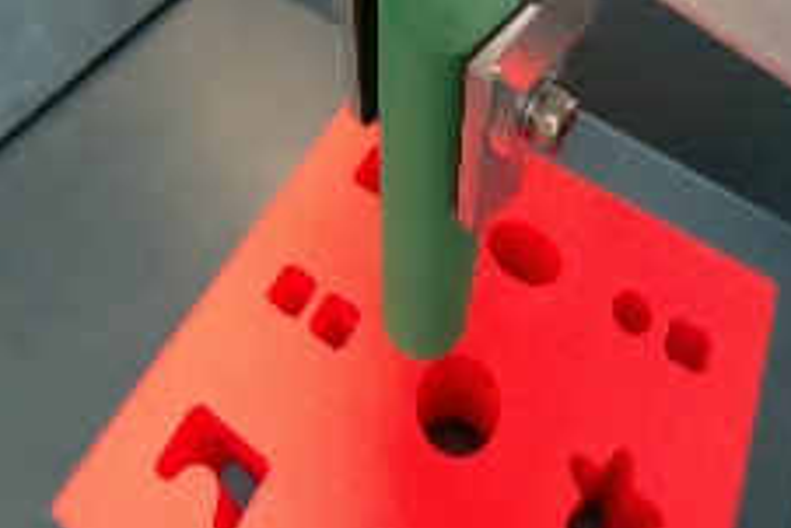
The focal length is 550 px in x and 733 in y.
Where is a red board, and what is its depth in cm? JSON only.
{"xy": [295, 501], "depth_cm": 21.1}
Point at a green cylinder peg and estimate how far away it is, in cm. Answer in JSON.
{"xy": [435, 5], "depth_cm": 13.1}
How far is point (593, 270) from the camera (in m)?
0.258
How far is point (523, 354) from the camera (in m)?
0.239
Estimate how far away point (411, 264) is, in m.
0.169
